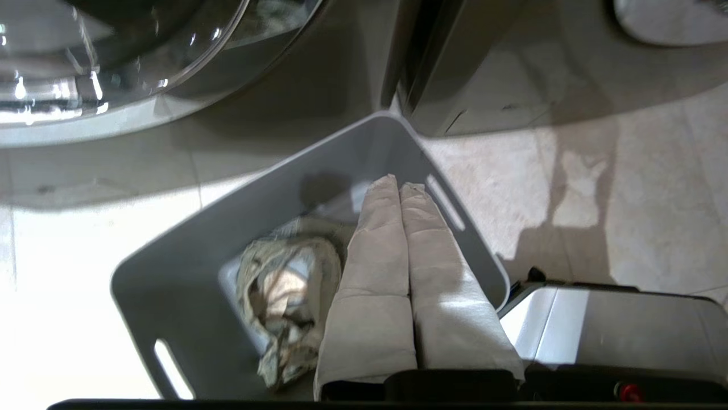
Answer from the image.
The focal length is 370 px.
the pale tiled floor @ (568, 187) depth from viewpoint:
73.7 cm.
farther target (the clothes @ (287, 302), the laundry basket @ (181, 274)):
The clothes.
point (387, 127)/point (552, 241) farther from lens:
Point (552, 241).
